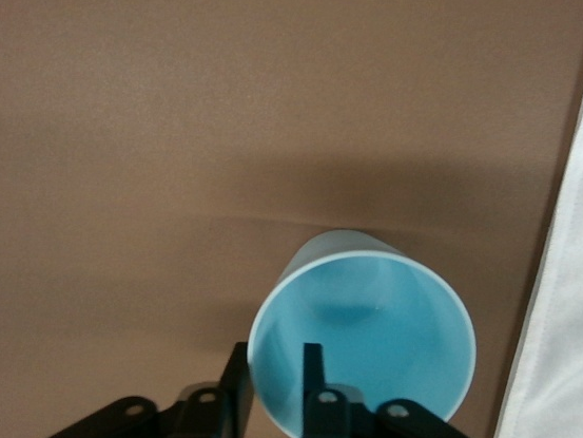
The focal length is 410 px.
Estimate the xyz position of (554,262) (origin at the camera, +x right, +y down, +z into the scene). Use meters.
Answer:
(0.139, 0.023, 0.211)

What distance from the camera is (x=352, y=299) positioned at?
0.22 m

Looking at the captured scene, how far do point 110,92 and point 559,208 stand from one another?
9.19 inches

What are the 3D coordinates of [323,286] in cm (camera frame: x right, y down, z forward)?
(1.7, 3.6, 21.6)

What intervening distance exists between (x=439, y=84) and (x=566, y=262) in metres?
0.12

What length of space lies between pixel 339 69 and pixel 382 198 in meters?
0.07

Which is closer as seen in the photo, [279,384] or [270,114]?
[279,384]

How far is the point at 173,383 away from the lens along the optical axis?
8.99 inches

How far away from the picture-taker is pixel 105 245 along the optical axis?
0.21 m

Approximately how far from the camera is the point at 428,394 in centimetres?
15.2

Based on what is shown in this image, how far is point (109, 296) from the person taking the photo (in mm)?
220

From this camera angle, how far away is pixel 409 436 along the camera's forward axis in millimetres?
98

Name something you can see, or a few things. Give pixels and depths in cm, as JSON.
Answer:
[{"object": "cup", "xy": [374, 329], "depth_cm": 20.7}]

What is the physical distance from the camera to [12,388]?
231 mm

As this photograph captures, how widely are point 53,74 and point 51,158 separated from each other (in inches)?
1.60

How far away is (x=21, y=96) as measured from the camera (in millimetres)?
203

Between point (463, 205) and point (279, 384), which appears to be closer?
point (279, 384)

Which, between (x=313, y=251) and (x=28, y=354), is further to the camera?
(x=28, y=354)
